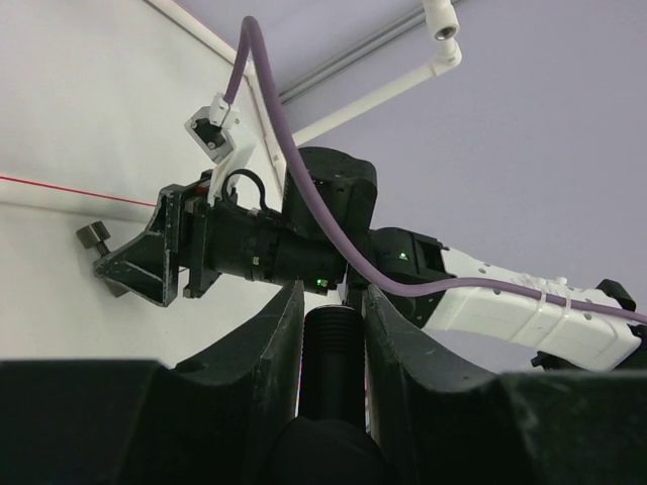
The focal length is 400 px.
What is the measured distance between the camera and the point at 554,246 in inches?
28.86

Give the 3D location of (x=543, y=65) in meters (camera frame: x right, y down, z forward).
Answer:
(0.420, -0.348, 0.764)

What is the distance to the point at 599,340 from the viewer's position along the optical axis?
33.3 centimetres

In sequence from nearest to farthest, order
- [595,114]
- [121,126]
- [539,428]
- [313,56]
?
[539,428]
[121,126]
[595,114]
[313,56]

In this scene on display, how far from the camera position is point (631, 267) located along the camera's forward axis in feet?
2.236

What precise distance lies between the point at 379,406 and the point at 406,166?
81.8 cm

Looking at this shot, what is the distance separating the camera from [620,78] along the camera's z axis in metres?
0.708

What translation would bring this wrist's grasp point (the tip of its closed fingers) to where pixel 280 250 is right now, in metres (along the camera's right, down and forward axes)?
(-0.039, -0.014, 0.165)

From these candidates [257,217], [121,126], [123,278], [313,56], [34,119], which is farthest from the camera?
[313,56]

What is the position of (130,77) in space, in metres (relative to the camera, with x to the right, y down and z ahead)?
(-0.259, -0.217, 0.513)

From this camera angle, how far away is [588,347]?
1.110 feet

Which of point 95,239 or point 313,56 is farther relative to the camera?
point 313,56

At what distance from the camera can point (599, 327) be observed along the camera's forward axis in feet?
1.080

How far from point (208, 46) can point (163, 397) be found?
2.709 feet

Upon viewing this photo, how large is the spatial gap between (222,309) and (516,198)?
0.590 meters

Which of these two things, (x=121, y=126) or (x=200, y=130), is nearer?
(x=200, y=130)

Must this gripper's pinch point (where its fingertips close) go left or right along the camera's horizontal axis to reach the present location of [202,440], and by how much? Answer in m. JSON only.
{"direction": "left", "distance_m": 0.016}

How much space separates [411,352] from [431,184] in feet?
2.599

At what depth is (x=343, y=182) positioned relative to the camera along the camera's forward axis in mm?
275

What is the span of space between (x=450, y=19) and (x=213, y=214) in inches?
16.60

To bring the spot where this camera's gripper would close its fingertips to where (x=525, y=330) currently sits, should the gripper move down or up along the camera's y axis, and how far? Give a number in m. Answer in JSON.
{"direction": "down", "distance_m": 0.057}

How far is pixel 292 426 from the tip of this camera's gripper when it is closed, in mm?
64

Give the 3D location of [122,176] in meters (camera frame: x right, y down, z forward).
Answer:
(-0.231, -0.075, 0.440)

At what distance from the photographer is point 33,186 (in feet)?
1.038

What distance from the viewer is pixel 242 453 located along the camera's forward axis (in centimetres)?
6.3

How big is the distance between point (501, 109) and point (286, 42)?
46.8cm
